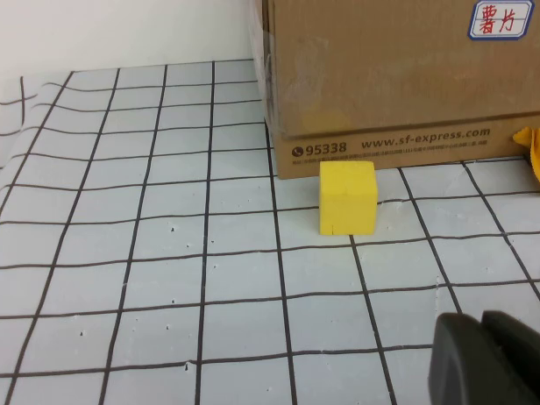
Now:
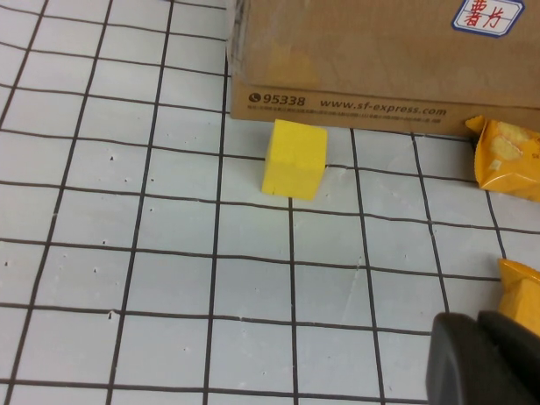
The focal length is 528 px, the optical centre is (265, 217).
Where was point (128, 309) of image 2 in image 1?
[204, 358]
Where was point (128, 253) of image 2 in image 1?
[197, 308]
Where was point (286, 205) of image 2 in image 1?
[348, 242]
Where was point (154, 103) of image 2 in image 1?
[206, 180]
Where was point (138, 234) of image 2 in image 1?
[205, 289]
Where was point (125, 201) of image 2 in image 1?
[189, 263]
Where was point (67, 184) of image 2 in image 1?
[134, 257]
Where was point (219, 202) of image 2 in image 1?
[280, 250]
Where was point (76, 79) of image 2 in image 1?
[135, 174]
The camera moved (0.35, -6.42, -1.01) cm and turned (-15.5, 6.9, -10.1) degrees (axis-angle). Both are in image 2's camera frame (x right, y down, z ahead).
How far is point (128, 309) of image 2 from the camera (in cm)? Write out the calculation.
Match in image 1: (204, 358)
Lens distortion: small
With the camera's turn undone = (204, 358) rotated by (15.5, -6.9, 10.1) degrees = (130, 196)
Disparity in y = 196 − 309 = -113 px
Pixels from centre = 196 − 217 = -21 px
Depth = (focal length × move down − pixels from centre × move ahead) ÷ disparity = (528 × (-6.42) − (-21) × (-1.01)) ÷ (-113) = (-3389.76 − 21.21) ÷ (-113) = -3410.97 ÷ (-113) = 30.2 cm
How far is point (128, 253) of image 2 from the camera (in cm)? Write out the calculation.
Match in image 1: (197, 308)
Lens distortion: small
With the camera's turn undone = (197, 308) rotated by (15.5, -6.9, 10.1) degrees = (129, 146)
Disparity in y = 146 − 253 = -107 px
Pixels from centre = 146 − 217 = -71 px
Depth = (focal length × move down − pixels from centre × move ahead) ÷ disparity = (528 × (-6.42) − (-71) × (-1.01)) ÷ (-107) = (-3389.76 − 71.71) ÷ (-107) = -3461.47 ÷ (-107) = 32.4 cm
